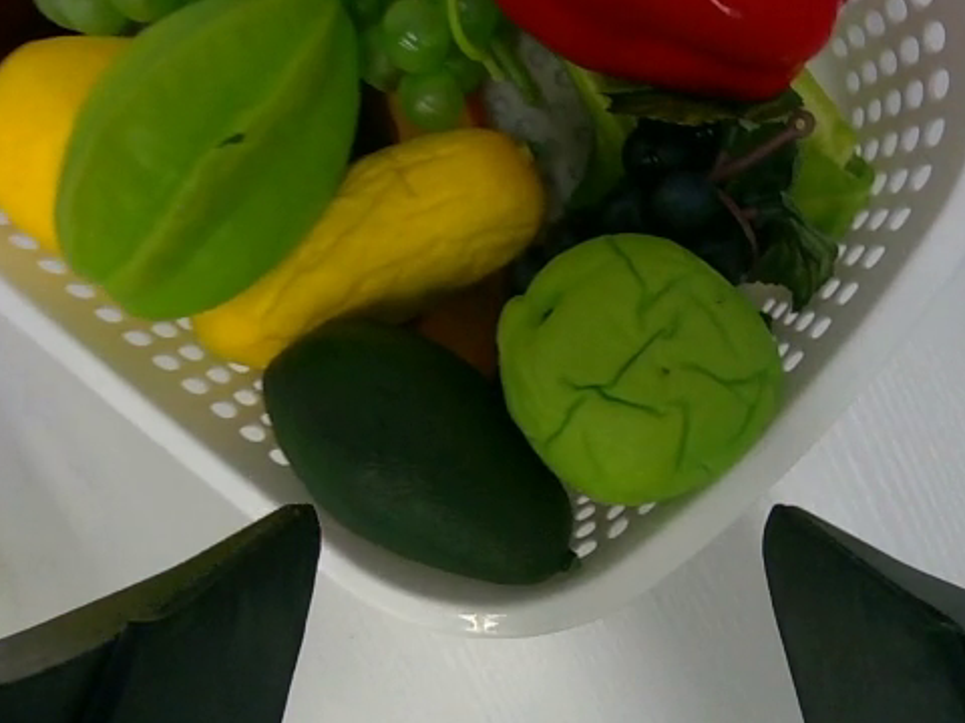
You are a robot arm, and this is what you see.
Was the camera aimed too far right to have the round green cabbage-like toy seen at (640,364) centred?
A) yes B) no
B
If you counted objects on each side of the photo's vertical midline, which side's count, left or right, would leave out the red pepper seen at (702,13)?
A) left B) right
A
